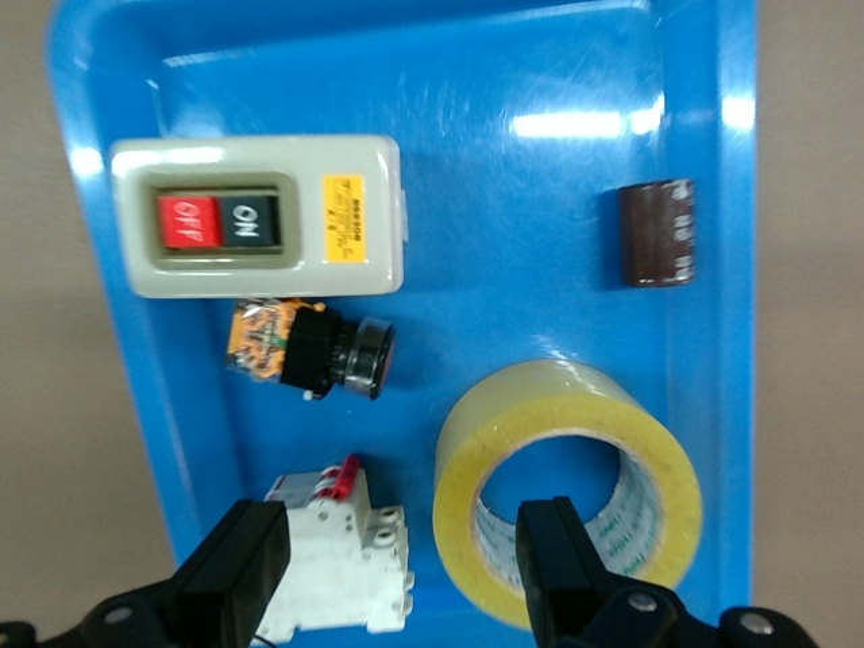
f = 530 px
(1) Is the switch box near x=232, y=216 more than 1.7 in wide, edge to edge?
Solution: yes
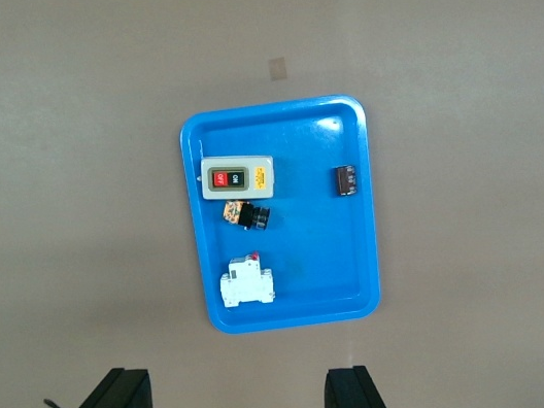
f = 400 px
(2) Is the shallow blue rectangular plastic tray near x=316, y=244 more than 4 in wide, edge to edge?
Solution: yes
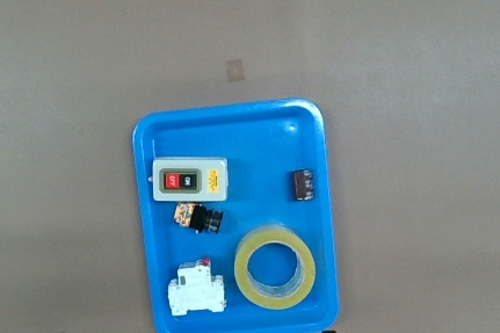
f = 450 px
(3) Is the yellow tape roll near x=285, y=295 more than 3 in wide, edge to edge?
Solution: yes
